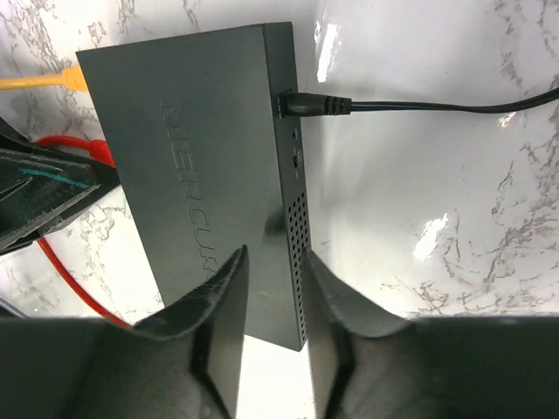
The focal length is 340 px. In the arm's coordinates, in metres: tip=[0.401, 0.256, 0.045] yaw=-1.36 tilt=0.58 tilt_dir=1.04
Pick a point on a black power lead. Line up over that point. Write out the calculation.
Black power lead: pixel (295, 104)
Spot straight below the gripper: (281, 248)
Error right in the picture: about 0.003 m
Error up in the picture: about 0.064 m
Picture right, in the arm's axes = (cos(yaw), sin(yaw)) = (cos(-1.36), sin(-1.36)) = (0.209, -0.978)
Picture up, in the arm's axes = (-sin(yaw), cos(yaw)) = (0.978, 0.209)
Move = error right * picture right + error up * picture up = 0.003 * (0.209, -0.978) + 0.064 * (0.978, 0.209) = (0.063, 0.010) m
Target = tip + move = (0.401, 0.256) + (0.063, 0.010) = (0.464, 0.266) m
Distance to move = sqrt(0.063^2 + 0.010^2) = 0.064 m
Lined up before moving (within 0.02 m)? 0.064 >= 0.02, so no
